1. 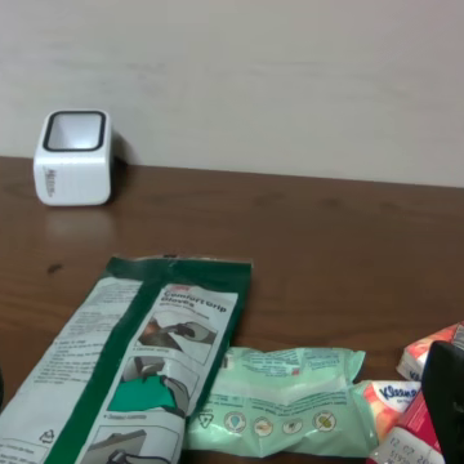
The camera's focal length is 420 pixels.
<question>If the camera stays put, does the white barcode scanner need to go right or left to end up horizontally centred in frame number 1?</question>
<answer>right</answer>
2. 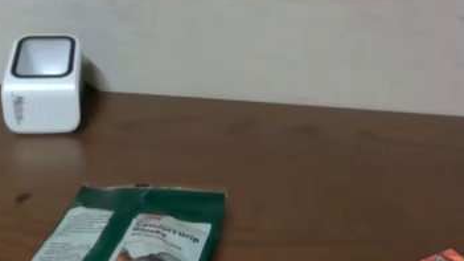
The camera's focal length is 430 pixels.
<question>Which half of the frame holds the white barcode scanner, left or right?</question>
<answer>left</answer>
